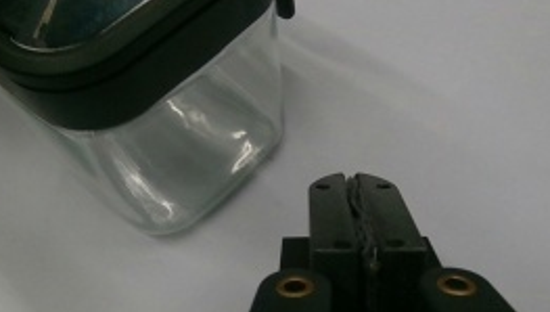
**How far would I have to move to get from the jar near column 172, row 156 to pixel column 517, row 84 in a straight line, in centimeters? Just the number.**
14.5

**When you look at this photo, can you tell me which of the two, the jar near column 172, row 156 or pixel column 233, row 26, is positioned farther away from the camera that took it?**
jar near column 172, row 156

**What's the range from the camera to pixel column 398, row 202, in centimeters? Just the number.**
9.1

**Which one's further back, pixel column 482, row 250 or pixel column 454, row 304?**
pixel column 482, row 250

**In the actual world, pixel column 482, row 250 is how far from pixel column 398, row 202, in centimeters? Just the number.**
7.3

